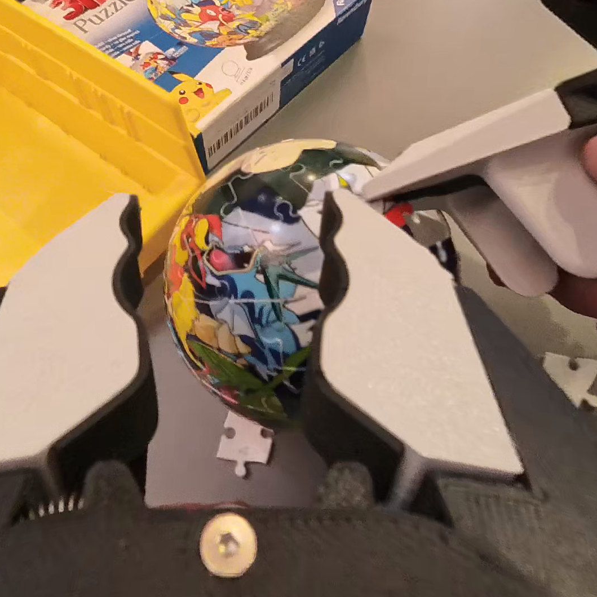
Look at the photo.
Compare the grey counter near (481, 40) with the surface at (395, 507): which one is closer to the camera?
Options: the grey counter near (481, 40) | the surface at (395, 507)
the surface at (395, 507)
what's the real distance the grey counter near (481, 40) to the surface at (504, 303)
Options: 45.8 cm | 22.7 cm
22.7 cm
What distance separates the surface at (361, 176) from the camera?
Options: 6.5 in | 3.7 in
6.5 in
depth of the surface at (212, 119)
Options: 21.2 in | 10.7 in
10.7 in
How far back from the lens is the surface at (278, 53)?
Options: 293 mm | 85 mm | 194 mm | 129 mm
293 mm
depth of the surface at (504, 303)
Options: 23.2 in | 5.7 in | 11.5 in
11.5 in
